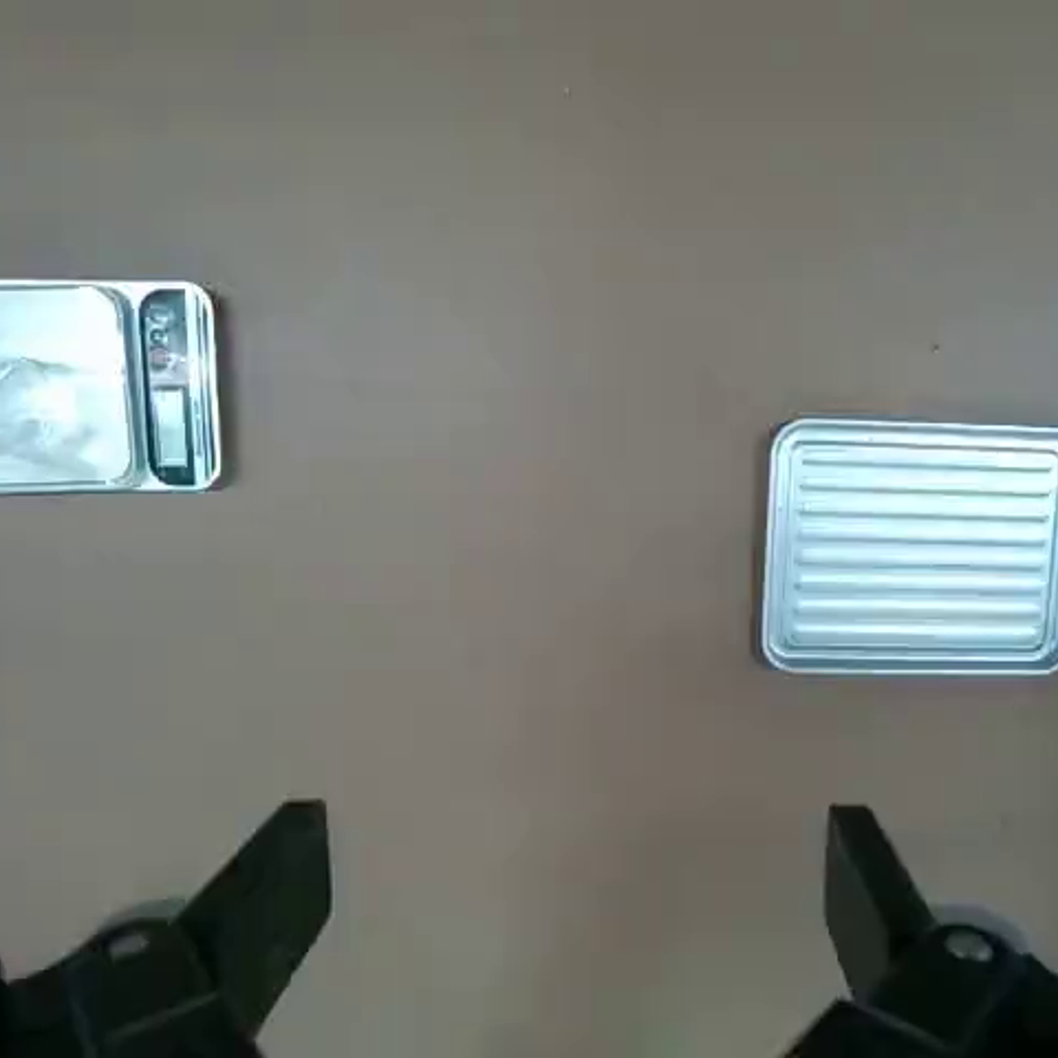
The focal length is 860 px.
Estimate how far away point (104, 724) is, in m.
0.655
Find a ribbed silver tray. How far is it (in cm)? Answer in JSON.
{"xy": [926, 541], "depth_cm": 67.8}
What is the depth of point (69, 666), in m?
0.647
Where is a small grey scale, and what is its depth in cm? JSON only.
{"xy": [60, 384], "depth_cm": 60.1}
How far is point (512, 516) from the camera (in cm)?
65.6
